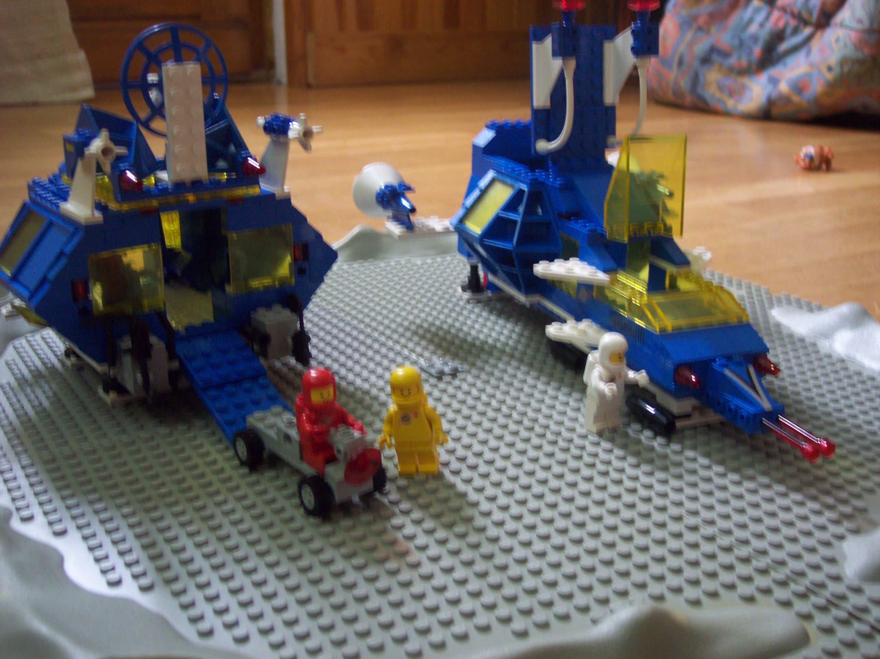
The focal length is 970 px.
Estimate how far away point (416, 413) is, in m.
0.366
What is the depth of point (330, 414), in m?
0.347
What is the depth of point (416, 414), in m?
0.366
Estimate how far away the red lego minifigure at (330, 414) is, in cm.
35.8
